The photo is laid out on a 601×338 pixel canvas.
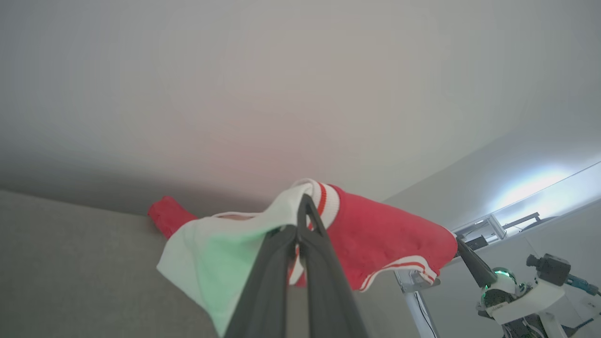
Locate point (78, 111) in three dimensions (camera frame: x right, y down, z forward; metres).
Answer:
(-0.285, -0.086, 0.277)

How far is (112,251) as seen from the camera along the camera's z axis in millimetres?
240

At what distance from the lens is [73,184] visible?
0.357m

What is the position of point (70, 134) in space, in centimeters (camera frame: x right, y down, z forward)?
(-31.4, -6.2, 29.6)

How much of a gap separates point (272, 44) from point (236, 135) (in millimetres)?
145

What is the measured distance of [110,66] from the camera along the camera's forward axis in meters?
0.252

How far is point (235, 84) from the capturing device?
0.307m

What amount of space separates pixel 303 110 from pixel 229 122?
0.382ft

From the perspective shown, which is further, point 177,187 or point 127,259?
point 177,187

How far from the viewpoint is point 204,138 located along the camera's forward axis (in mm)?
357

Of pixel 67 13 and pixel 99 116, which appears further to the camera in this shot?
pixel 99 116

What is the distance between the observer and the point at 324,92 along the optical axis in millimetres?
355

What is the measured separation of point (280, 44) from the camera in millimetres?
286

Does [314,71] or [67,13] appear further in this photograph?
[314,71]

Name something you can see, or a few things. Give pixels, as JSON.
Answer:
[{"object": "red T-shirt", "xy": [389, 239]}]

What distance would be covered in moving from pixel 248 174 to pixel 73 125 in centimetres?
25.9

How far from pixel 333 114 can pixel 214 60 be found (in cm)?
19.9

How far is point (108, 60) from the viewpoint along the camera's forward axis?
0.809 ft
